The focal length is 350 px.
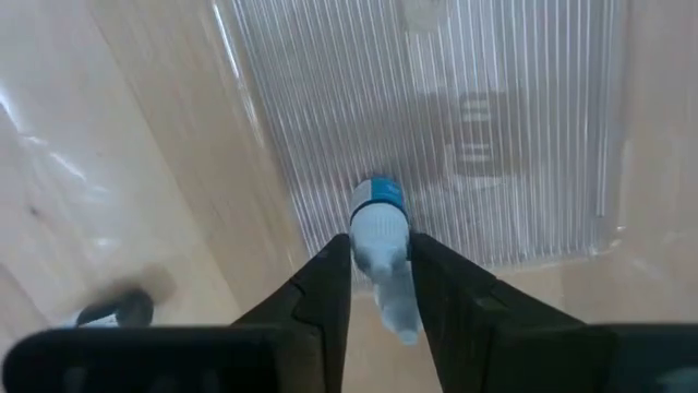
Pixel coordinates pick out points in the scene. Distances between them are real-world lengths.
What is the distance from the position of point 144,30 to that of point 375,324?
0.488ft

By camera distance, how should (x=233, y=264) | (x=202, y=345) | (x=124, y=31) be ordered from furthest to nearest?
(x=233, y=264) > (x=124, y=31) > (x=202, y=345)

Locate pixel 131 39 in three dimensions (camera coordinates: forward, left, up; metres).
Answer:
(0.120, 0.075, 0.054)

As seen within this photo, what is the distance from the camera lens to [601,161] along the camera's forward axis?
0.13m

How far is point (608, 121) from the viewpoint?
123 millimetres

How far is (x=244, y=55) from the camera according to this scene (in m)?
0.12

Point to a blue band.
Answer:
[385, 190]

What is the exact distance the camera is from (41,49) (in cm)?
12.3

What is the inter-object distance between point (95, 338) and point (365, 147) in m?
0.11

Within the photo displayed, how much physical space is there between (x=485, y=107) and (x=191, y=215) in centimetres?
12.1

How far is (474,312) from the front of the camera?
62mm

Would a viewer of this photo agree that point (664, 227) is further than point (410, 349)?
No

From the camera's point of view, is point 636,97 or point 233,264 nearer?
point 636,97

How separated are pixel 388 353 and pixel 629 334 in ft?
0.49

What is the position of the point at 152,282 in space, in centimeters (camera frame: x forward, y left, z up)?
(15.9, 8.8, -3.9)

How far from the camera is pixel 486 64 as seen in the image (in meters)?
0.12

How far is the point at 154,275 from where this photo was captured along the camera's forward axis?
157 mm

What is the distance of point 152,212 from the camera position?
0.14 m
